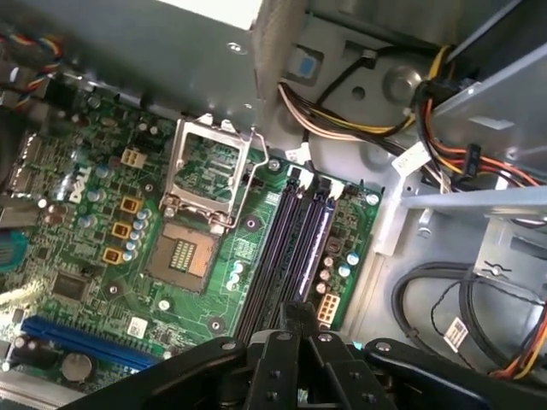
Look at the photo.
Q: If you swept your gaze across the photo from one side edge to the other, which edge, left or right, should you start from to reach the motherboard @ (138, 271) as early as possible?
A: left
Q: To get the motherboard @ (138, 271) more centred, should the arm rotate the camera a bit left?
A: yes
